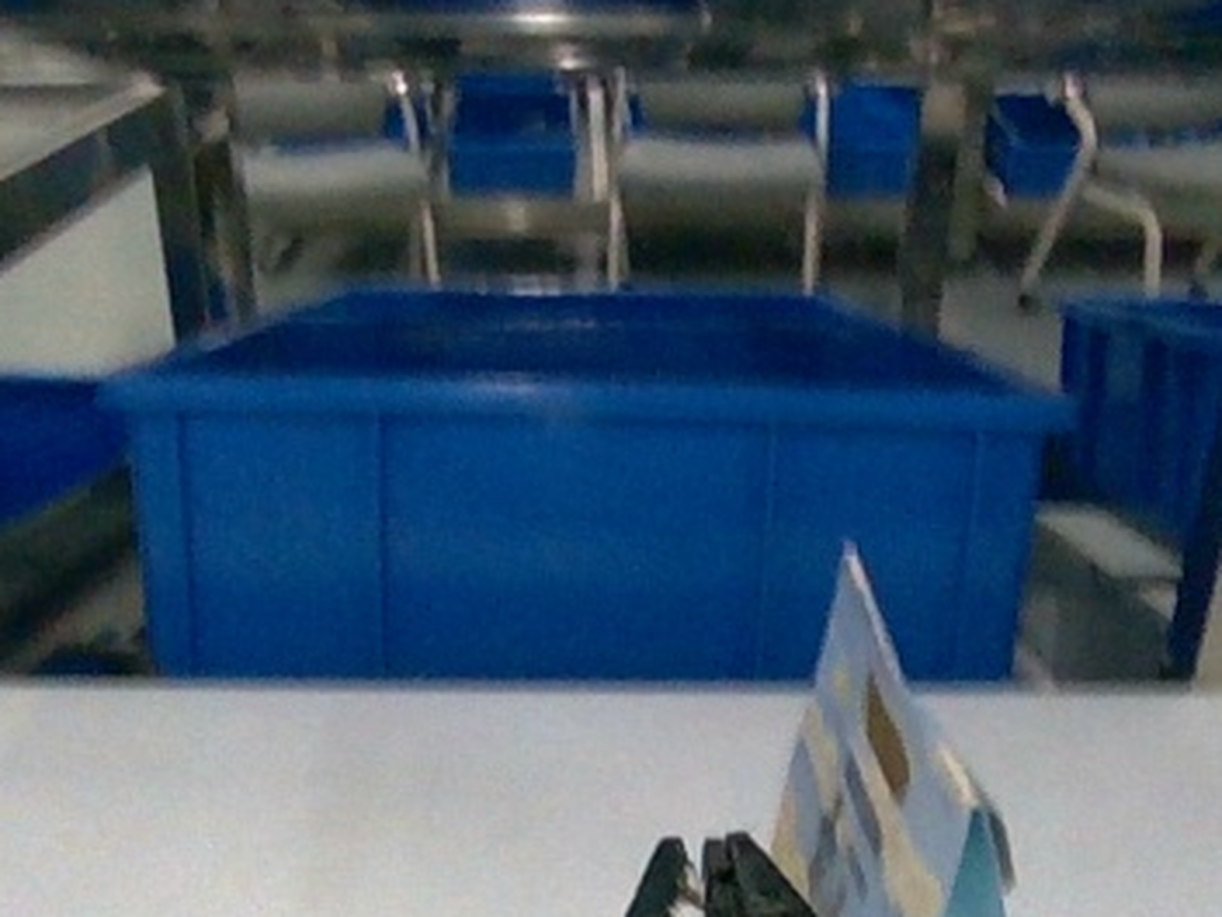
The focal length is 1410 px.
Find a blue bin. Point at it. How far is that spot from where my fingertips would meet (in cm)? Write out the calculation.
Where the fingertips would meet: pixel (696, 890), depth ≈ 10.0 cm
Blue bin: pixel (414, 488), depth ≈ 68.7 cm
Forward = object depth − fingertip depth = 68.7 − 10.0 = 58.7 cm
Right of the fingertips ≈ -8.7 cm
Down from the fingertips ≈ -6.5 cm
Total distance = √(forward² + right² + down²) = √(58.7² + (-8.7)² + (-6.5)²) = 59.7 cm
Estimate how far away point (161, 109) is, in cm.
122.3
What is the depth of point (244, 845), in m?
0.55
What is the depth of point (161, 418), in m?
0.68
